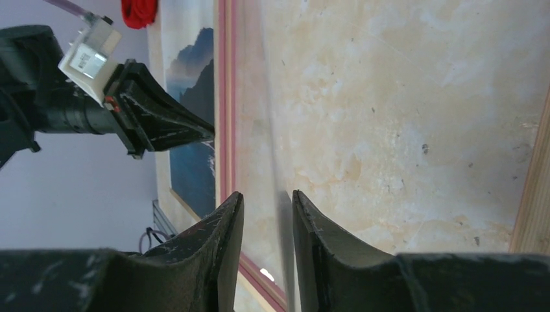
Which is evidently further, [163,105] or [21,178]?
[21,178]

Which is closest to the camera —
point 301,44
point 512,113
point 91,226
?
point 512,113

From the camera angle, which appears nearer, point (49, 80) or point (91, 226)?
point (49, 80)

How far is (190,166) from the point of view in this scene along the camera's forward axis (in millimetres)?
520

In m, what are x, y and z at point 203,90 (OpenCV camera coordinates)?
(-0.109, -0.104, 0.429)

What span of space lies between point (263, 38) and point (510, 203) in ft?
0.823

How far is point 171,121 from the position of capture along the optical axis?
0.338m

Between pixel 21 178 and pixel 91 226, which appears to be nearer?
pixel 21 178

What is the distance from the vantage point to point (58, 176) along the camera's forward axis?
0.709 meters

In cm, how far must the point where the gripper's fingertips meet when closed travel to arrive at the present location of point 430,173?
9.9

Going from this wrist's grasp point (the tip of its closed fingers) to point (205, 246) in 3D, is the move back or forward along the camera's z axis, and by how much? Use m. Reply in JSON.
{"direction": "back", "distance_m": 0.071}

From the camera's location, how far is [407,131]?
175 mm

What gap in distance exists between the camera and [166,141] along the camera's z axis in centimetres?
36.1

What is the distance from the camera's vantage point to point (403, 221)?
184 mm

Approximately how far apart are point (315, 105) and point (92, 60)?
212mm

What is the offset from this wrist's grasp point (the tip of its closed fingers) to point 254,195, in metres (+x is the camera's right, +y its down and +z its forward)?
(-0.021, 0.026, 0.193)

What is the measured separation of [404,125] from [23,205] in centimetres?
87.2

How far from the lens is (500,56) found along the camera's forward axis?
0.133 meters

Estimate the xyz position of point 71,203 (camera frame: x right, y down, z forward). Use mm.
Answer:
(-541, 122, 737)

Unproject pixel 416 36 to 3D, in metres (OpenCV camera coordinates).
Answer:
(0.083, -0.072, 0.164)

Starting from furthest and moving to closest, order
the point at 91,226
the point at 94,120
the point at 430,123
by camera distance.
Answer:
the point at 91,226 → the point at 94,120 → the point at 430,123

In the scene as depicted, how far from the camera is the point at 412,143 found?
0.174m

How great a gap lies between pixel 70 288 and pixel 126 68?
0.334 metres

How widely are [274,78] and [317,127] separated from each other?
0.078 metres

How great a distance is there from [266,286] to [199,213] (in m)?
0.226

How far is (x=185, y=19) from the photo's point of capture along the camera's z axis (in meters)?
0.471

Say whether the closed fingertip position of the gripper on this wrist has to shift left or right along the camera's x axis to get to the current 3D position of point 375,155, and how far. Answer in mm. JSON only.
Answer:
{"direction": "right", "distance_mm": 74}
